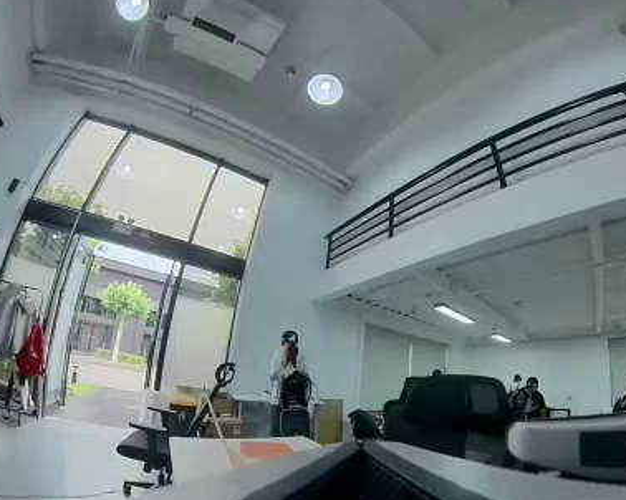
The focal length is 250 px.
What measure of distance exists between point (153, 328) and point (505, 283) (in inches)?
188.89

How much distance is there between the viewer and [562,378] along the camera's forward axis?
9.828ft

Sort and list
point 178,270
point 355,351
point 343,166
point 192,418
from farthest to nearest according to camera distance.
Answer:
point 343,166
point 355,351
point 178,270
point 192,418

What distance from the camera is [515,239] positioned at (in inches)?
66.07

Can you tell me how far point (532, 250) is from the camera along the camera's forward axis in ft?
6.62

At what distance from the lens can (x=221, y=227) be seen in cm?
392.8

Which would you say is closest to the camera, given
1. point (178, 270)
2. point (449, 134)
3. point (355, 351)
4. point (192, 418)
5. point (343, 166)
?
point (192, 418)

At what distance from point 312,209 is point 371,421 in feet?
12.30

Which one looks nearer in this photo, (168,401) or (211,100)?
(168,401)

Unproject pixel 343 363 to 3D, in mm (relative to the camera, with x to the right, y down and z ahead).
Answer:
(480, 1863, 3782)

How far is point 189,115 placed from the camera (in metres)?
3.69

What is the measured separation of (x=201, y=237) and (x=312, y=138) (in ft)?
8.88

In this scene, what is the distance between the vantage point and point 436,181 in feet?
9.10

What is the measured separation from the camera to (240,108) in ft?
13.82

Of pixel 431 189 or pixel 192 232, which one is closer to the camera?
pixel 431 189

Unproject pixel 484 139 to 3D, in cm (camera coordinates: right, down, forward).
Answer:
(179.7, -131.8, 236.5)

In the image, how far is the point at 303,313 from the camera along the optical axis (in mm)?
3803

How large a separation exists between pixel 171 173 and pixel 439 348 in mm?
6396

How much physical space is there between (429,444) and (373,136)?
4.32 metres

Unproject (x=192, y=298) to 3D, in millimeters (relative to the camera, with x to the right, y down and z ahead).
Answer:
(-1712, 625, 3386)

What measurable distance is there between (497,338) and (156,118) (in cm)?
741.1

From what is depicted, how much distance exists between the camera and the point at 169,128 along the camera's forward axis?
3.76m

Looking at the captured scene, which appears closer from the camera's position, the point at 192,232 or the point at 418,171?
the point at 418,171
